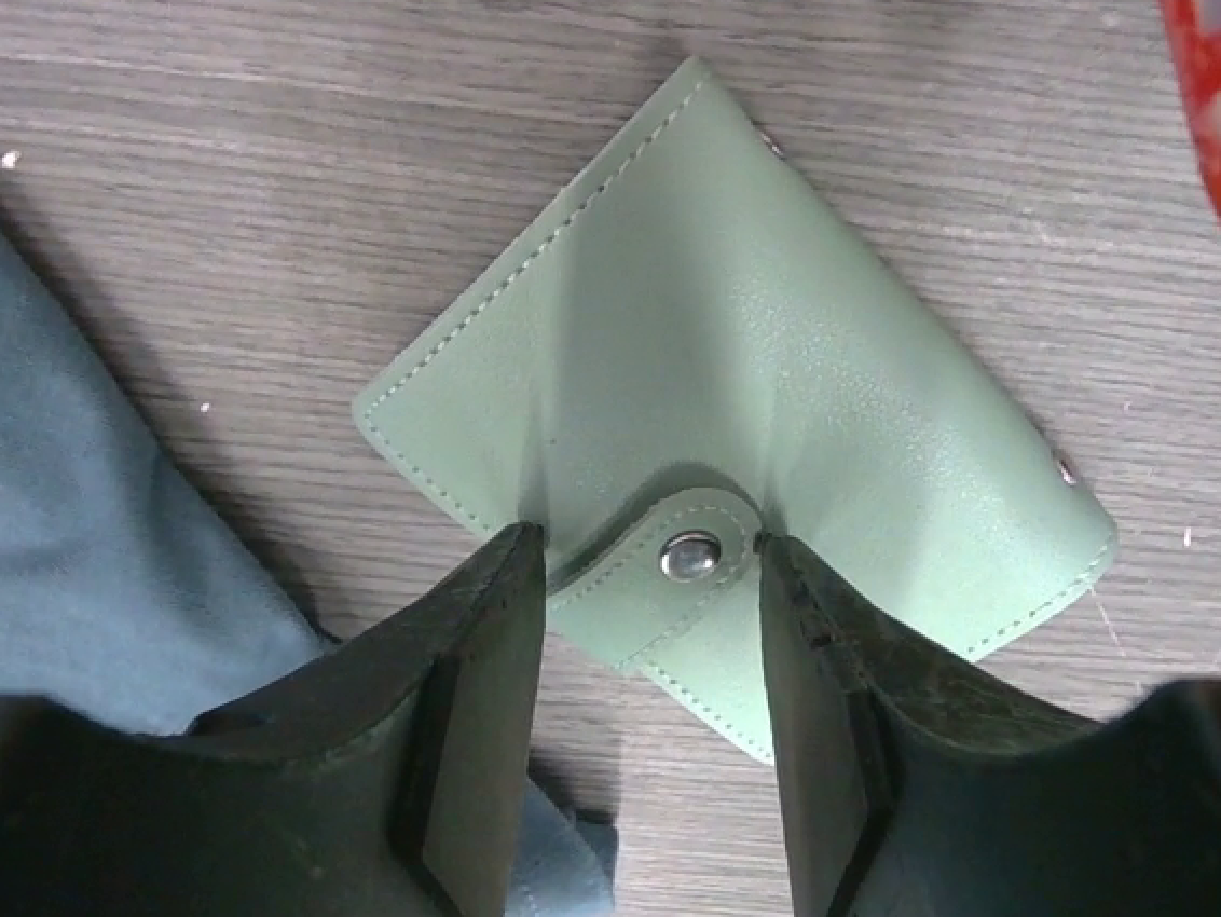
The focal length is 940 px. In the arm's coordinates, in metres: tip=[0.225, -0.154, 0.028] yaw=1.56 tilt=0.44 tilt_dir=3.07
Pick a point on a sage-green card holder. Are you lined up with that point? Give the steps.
Sage-green card holder: pixel (687, 385)
Where the gripper would land: (648, 540)
Error right in the picture ~ 0.006 m
Error up in the picture ~ 0.025 m
Picture right, in the arm's axes = (cos(yaw), sin(yaw)) = (cos(1.56), sin(1.56)) = (0.011, 1.000)
Picture up, in the arm's axes = (-sin(yaw), cos(yaw)) = (-1.000, 0.011)
Move = error right * picture right + error up * picture up = 0.006 * (0.011, 1.000) + 0.025 * (-1.000, 0.011) = (-0.025, 0.006) m
Goal = tip + move = (0.225, -0.154) + (-0.025, 0.006) = (0.200, -0.148) m
Distance to move = sqrt((-0.025)**2 + 0.006**2) = 0.026 m
Lined up (within 0.02 m)? 0.026 >= 0.02, so no
